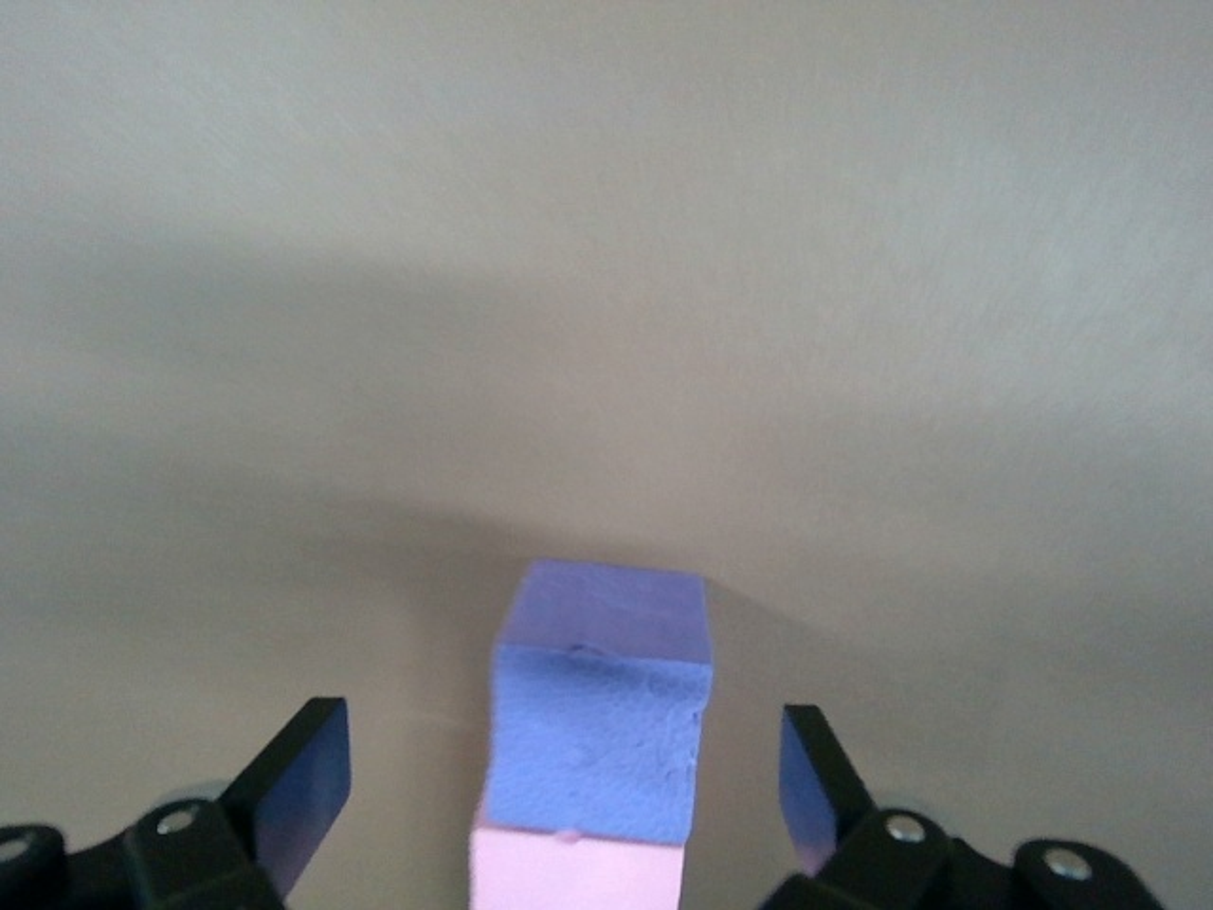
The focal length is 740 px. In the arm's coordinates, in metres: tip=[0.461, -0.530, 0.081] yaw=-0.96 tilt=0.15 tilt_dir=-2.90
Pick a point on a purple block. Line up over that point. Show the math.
Purple block: pixel (601, 706)
Spot straight below the gripper: (575, 695)
Error right in the image ~ 0.007 m
Error up in the image ~ -0.004 m
Image right, in the arm's axes = (cos(yaw), sin(yaw)) = (cos(-0.96), sin(-0.96)) = (0.574, -0.819)
Image up, in the arm's axes = (-sin(yaw), cos(yaw)) = (0.819, 0.574)
Move = error right * image right + error up * image up = 0.007 * (0.574, -0.819) + (-0.004) * (0.819, 0.574) = (0.001, -0.008) m
New position = tip + move = (0.461, -0.530) + (0.001, -0.008) = (0.462, -0.538) m
Length of the move = sqrt(0.001**2 + (-0.008)**2) = 0.008 m
Lined up before the move (within 0.02 m)? 0.008 < 0.02, so yes
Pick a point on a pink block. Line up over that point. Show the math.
Pink block: pixel (575, 876)
Spot straight below the gripper: (575, 695)
Error right in the image ~ -0.002 m
Error up in the image ~ -0.055 m
Image right, in the arm's axes = (cos(yaw), sin(yaw)) = (cos(-0.96), sin(-0.96)) = (0.574, -0.819)
Image up, in the arm's axes = (-sin(yaw), cos(yaw)) = (0.819, 0.574)
Move = error right * image right + error up * image up = -0.002 * (0.574, -0.819) + (-0.055) * (0.819, 0.574) = (-0.046, -0.030) m
New position = tip + move = (0.461, -0.530) + (-0.046, -0.030) = (0.415, -0.560) m
Length of the move = sqrt((-0.046)**2 + (-0.030)**2) = 0.055 m
Lined up before the move (within 0.02 m)? 0.055 >= 0.02, so no
